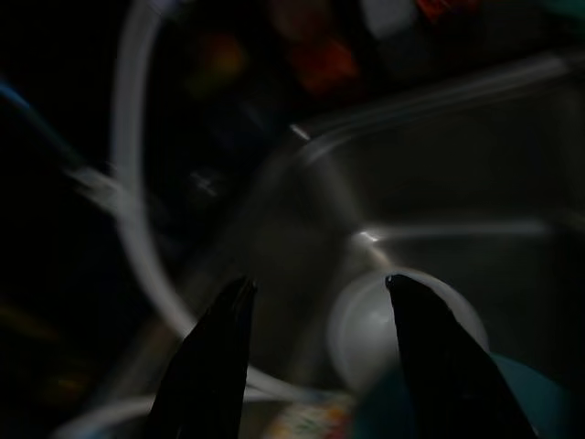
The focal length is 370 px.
Please verify whether the lens is less than 22 cm from the white plate at (370, 324). (Y/N)
N
The surface at (329, 143) — depth?
roughly 51.9 cm
Estimate the distance between the camera and the surface at (387, 99).
roughly 49.6 cm
What depth does the camera see the surface at (478, 232) at?
roughly 51.3 cm
What's the depth of the surface at (324, 138) in this frame?
roughly 52.0 cm
Is the surface at (442, 104) or the surface at (377, 154) the nearer one?
the surface at (442, 104)
